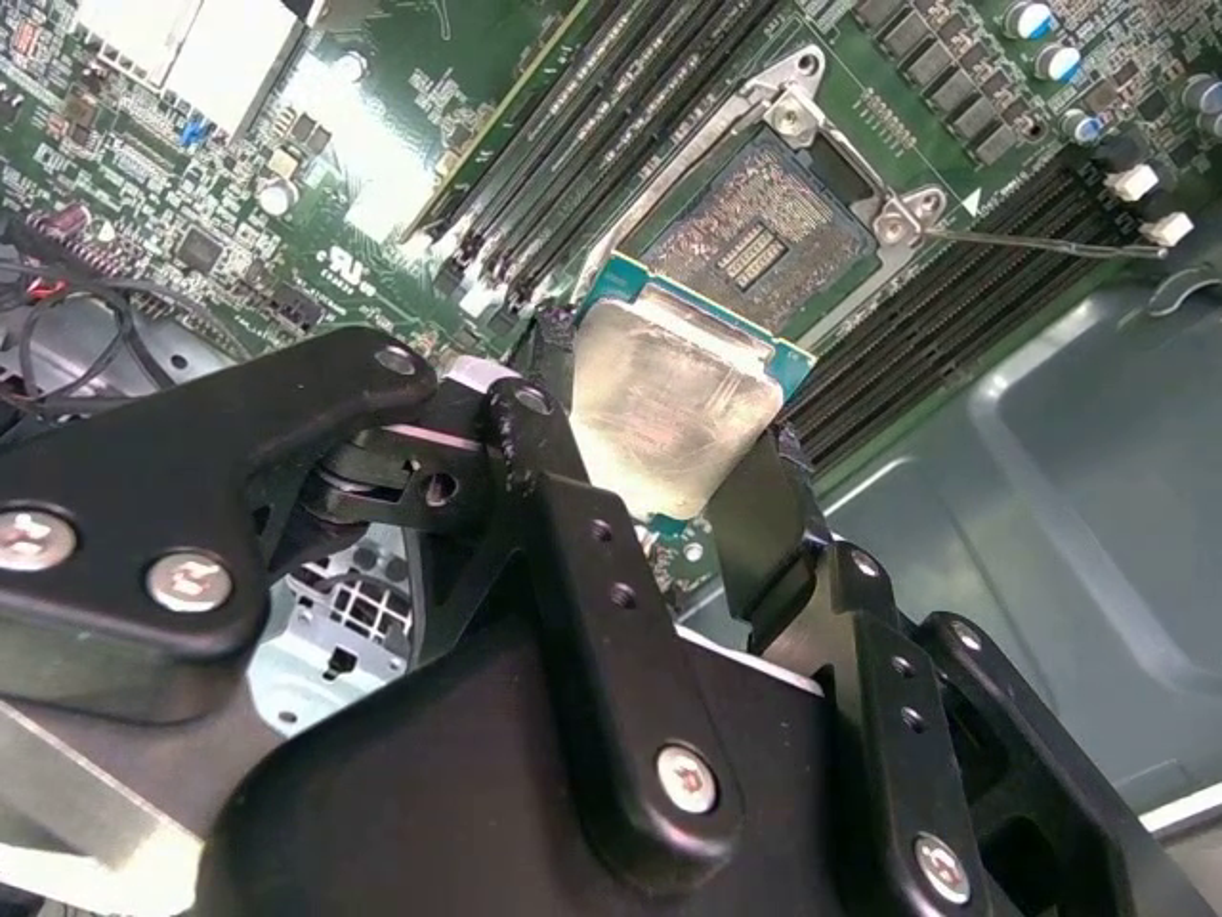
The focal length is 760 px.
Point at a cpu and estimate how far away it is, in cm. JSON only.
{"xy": [669, 384], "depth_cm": 14.4}
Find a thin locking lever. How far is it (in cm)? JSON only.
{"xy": [1043, 243], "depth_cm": 22.6}
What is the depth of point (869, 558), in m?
0.123
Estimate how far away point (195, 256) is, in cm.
23.7
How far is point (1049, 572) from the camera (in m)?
0.201
